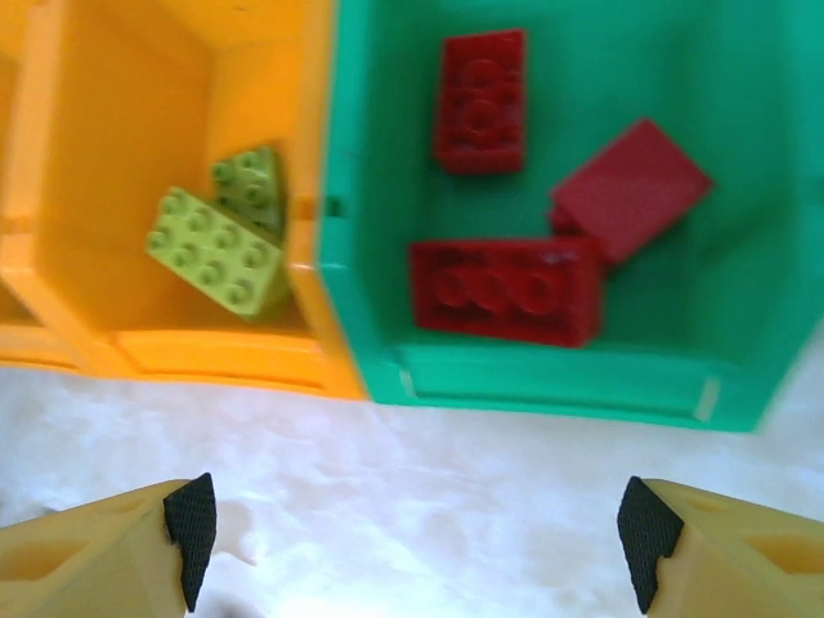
Query: In the picture, is the lime green brick located at (219, 251) further left or further right than the red lego located at (482, 116)?
(a) right (b) left
Result: b
Query: Fingers open to 50 millimeters. Is the lime green brick located at (219, 251) too wide for them?
(a) No (b) Yes
Result: a
Query: Considering only the image's vertical axis, to reach the red lego located at (482, 116), which way does the lime green brick located at (219, 251) need to move?
(a) down (b) up
Result: b
Query: Does the red lego located at (482, 116) measure wider than 80 millimeters?
(a) No (b) Yes
Result: a
Query: left or right: which way must the green container located at (713, 312) shift to be centred horizontally in the frame?
(a) right (b) left
Result: b
Query: Vertically in the image, from the green container located at (713, 312) to the red lego located at (482, 116): up or down?
(a) down (b) up
Result: b
